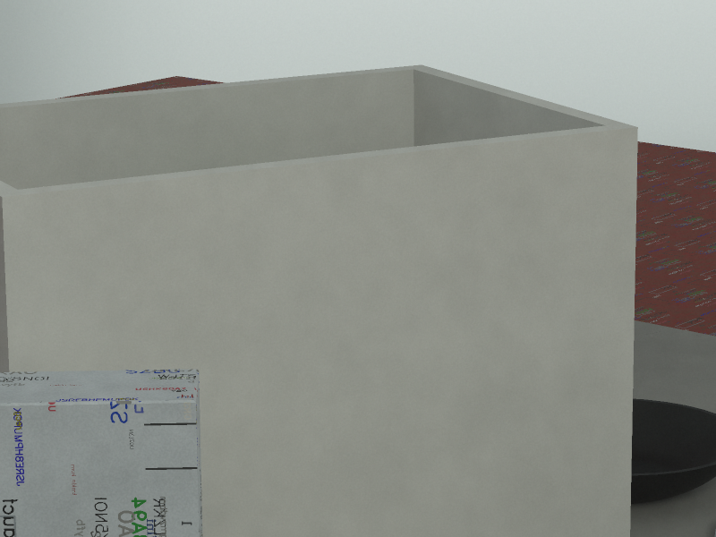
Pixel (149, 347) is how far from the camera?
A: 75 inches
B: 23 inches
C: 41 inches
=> C
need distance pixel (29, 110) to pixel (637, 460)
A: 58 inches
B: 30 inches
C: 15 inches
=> C
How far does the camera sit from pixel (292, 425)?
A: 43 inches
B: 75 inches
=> A
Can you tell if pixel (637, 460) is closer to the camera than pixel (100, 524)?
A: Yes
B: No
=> B
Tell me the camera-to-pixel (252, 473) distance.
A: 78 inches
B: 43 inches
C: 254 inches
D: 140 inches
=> B
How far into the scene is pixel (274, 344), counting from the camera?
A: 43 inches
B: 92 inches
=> A
